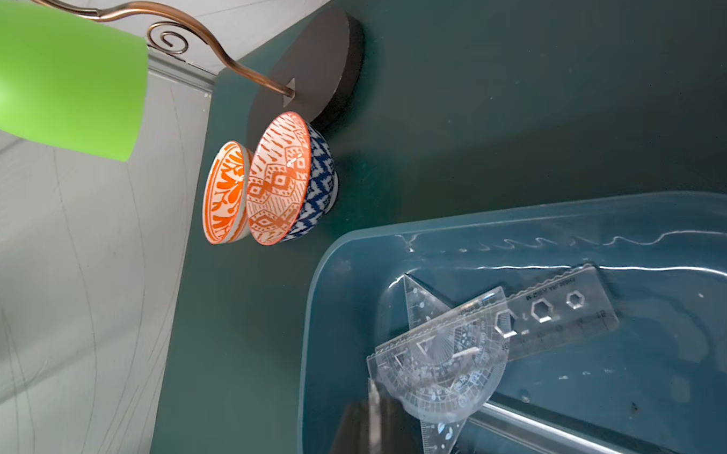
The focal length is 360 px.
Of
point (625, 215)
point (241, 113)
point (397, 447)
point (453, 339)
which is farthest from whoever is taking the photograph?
point (241, 113)

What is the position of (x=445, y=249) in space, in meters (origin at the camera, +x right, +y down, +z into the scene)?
(0.052, 0.013, 0.228)

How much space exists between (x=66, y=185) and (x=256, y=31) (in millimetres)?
385

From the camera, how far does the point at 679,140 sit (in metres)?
0.175

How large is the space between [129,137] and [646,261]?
30.1cm

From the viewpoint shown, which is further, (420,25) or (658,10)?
(420,25)

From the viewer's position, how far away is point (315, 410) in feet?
0.780

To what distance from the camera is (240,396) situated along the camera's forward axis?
41.9cm

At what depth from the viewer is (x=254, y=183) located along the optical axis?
37.0 centimetres

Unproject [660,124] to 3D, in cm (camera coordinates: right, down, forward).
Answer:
(14.7, -4.7, 18.2)

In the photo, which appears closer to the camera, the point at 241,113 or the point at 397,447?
the point at 397,447

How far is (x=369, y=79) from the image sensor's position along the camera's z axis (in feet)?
1.148

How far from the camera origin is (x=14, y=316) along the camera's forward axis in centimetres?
53.6

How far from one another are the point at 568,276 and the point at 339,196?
21.4 centimetres

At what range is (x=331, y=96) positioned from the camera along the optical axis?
35.2 cm

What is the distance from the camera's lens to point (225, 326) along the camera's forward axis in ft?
1.569

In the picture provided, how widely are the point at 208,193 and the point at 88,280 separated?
344mm
